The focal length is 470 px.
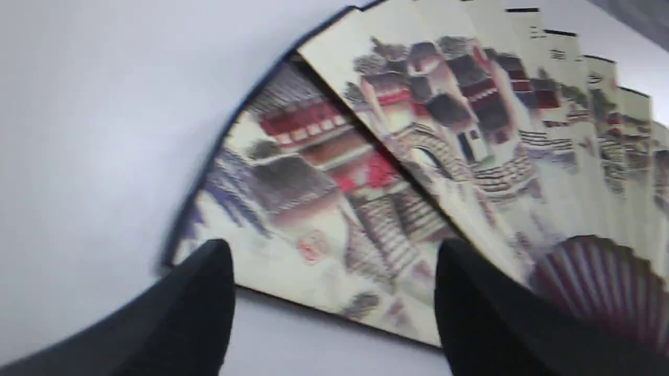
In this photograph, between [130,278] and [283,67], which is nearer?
[130,278]

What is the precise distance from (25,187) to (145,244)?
48mm

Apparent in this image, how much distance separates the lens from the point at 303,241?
0.747ft

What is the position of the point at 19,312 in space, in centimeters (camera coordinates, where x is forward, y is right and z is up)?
(16.5, -10.8, -5.3)

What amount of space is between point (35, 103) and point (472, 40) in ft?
0.953

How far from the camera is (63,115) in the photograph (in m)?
0.193

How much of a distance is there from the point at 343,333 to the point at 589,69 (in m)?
0.368

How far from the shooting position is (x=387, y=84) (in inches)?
11.46

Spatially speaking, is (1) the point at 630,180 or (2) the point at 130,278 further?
(1) the point at 630,180

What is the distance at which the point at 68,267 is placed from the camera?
17.7 centimetres

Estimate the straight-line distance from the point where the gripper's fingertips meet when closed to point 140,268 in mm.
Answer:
104

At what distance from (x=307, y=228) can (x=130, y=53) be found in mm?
116

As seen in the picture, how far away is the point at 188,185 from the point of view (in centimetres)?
21.2

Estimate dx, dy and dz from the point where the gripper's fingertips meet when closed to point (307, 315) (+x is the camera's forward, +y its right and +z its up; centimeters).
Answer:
(9.9, -1.2, -4.3)

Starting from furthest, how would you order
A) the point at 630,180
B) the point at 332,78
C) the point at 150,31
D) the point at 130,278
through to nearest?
the point at 630,180 → the point at 332,78 → the point at 150,31 → the point at 130,278

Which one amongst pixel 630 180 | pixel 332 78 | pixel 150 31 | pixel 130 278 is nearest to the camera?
pixel 130 278

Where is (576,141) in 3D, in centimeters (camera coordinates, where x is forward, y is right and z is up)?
(39.5, 20.6, 1.6)

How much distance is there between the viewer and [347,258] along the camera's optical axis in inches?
9.37

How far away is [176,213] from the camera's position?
0.672ft

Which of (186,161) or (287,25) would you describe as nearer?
(186,161)

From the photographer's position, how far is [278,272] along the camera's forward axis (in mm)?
215

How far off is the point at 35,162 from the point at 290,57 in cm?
13.3

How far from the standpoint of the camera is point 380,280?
0.245 m

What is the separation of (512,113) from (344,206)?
17.9cm

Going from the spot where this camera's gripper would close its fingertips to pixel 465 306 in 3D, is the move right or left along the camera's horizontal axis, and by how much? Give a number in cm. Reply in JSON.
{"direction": "right", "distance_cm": 2.7}

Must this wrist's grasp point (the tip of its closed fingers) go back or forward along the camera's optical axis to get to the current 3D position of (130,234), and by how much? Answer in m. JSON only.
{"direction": "forward", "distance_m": 0.070}

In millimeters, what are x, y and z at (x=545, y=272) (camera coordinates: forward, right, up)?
(319, 145, -76)
